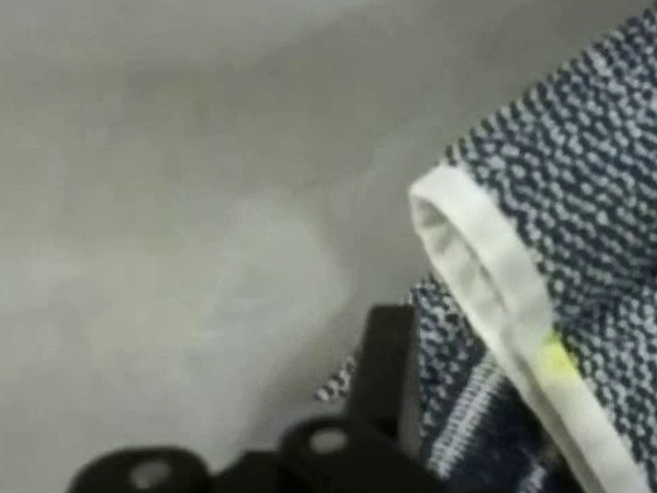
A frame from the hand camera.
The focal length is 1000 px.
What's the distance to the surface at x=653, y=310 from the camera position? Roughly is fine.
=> About 20 centimeters.
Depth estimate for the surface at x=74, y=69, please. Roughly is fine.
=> About 23 centimeters.
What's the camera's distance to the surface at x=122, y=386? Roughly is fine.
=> About 24 centimeters.
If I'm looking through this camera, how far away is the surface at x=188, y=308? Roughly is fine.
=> About 24 centimeters.
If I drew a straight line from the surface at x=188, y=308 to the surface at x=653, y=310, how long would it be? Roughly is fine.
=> About 11 centimeters.
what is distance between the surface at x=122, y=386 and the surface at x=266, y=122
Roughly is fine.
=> About 7 centimeters.
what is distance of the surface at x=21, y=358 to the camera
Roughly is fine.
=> About 24 centimeters.
